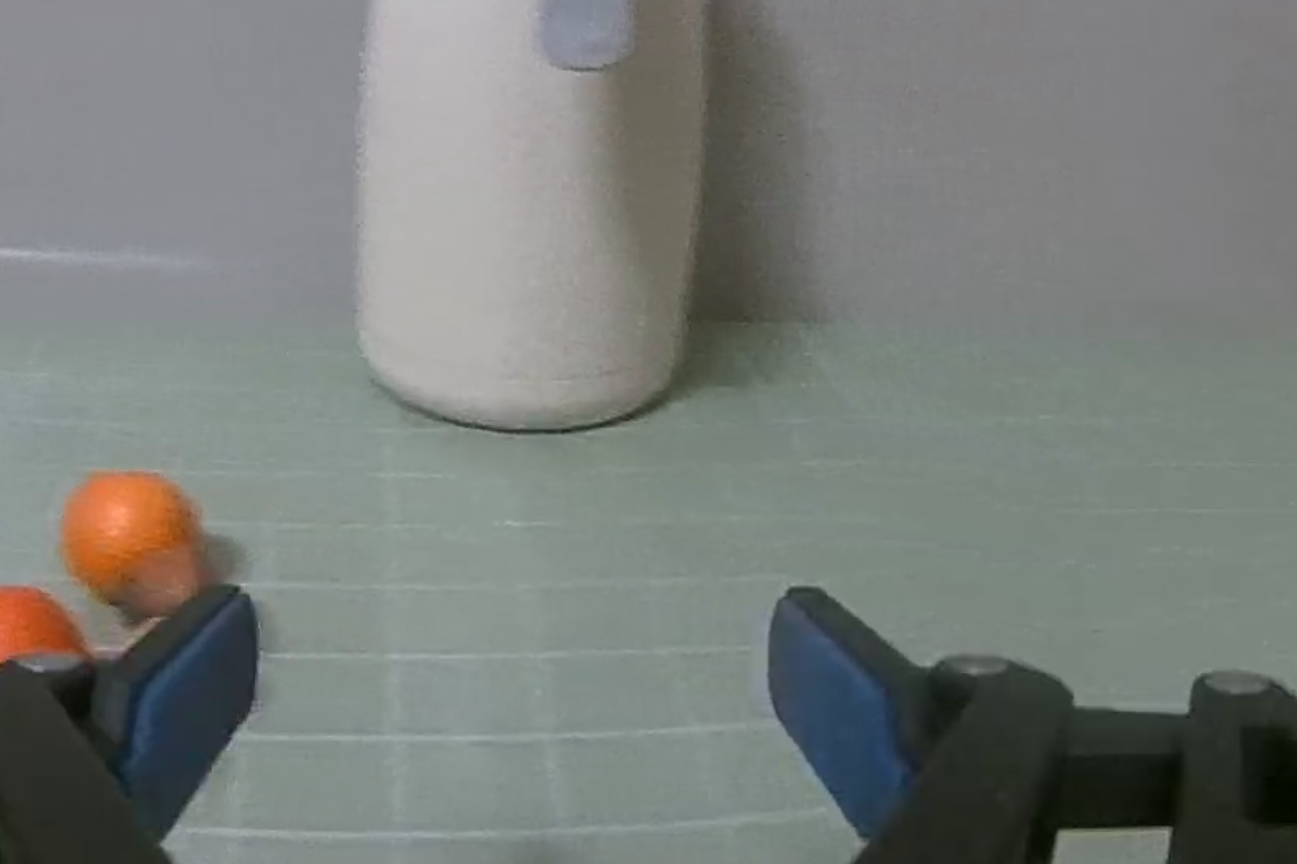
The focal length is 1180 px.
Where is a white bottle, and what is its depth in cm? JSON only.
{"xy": [513, 101], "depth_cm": 38.3}
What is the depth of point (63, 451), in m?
0.39
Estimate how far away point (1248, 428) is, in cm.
45.9
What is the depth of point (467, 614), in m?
0.33
